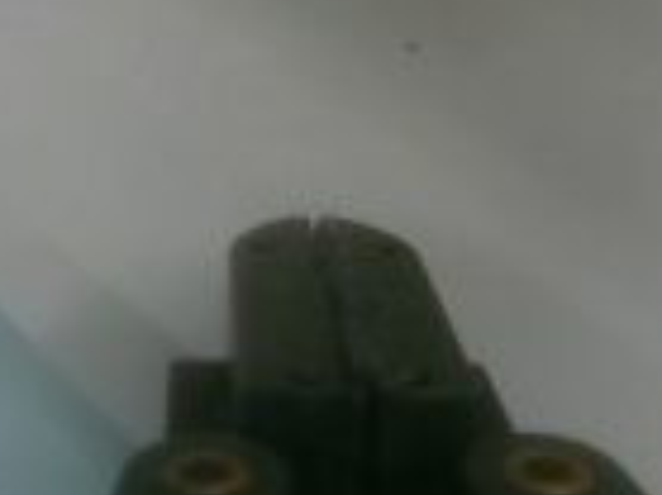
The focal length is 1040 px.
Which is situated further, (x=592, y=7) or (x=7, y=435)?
(x=592, y=7)

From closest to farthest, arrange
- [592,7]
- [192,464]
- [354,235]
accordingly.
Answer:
1. [192,464]
2. [354,235]
3. [592,7]

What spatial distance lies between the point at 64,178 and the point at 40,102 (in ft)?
0.035

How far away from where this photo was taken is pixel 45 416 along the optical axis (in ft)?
0.366

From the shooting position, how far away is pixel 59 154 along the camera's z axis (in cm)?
12.4

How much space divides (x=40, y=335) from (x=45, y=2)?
0.144ft

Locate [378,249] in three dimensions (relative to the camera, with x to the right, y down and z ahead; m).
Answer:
(0.004, 0.000, 0.092)

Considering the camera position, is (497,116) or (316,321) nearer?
(316,321)

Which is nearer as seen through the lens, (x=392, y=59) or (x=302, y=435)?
(x=302, y=435)

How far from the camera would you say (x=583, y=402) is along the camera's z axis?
12.3 cm

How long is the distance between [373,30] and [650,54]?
0.036m

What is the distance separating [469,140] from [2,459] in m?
0.067

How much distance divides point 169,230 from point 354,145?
0.083 ft

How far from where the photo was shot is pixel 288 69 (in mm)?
131

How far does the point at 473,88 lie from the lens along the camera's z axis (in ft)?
0.438

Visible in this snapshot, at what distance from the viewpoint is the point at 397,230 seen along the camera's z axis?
0.415ft

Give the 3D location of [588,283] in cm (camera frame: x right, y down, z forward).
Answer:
(3.0, 0.4, 12.8)

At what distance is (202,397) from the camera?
8.3 centimetres

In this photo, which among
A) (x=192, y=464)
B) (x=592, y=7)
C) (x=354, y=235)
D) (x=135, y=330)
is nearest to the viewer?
(x=192, y=464)

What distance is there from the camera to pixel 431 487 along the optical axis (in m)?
0.076

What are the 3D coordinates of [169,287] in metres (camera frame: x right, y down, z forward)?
(-0.019, 0.005, 0.121)

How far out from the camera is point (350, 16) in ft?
0.441

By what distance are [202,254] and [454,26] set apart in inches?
1.77
